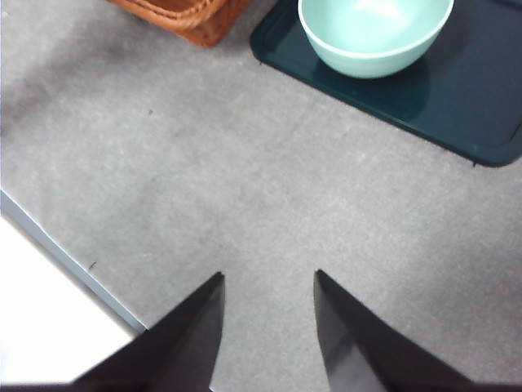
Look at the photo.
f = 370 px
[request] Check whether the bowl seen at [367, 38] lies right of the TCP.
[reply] Yes
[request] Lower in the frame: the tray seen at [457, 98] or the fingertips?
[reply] The fingertips
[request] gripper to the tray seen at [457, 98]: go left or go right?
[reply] Right
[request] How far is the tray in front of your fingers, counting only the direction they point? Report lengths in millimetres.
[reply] 211mm
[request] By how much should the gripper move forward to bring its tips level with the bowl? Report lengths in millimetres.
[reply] 274mm
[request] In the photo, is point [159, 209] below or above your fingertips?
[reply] Above
